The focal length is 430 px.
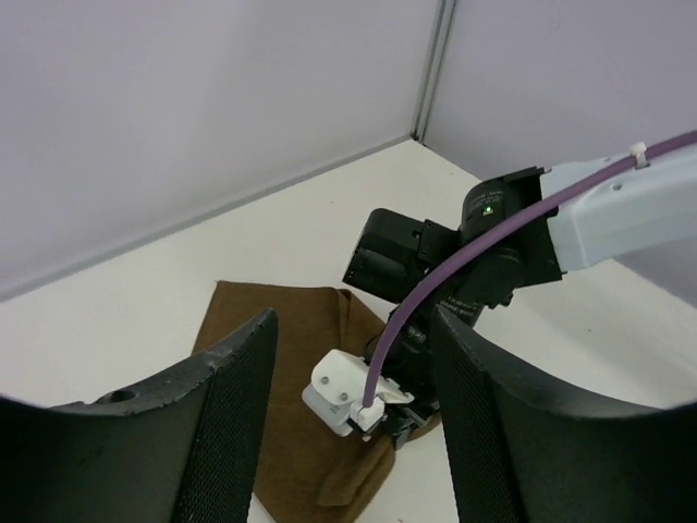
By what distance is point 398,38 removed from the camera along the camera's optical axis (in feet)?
2.50

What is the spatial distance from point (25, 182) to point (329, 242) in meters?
0.39

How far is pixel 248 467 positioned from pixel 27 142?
0.52m

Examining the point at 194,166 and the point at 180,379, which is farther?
the point at 194,166

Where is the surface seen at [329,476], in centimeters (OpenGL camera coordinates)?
(-2.5, -20.9, -41.6)

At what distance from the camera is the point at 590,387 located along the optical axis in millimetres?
527

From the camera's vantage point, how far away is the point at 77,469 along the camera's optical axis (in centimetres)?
5.0

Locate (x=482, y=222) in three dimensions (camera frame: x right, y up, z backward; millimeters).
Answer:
(89, 28, -296)

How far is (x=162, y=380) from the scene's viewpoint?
0.286ft

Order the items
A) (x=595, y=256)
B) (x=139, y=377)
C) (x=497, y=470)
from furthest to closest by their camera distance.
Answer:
(x=139, y=377)
(x=595, y=256)
(x=497, y=470)

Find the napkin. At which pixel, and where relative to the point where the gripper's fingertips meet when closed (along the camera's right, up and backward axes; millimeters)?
[296, 376], offset (-65, -112, -346)

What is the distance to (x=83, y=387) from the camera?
1.502 ft

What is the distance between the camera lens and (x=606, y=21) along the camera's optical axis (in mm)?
624

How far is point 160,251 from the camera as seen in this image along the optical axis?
0.61 metres

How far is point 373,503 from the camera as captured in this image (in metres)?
0.41

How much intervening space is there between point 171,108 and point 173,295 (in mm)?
244

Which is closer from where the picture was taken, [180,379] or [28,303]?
[180,379]

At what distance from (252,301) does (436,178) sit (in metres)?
0.45
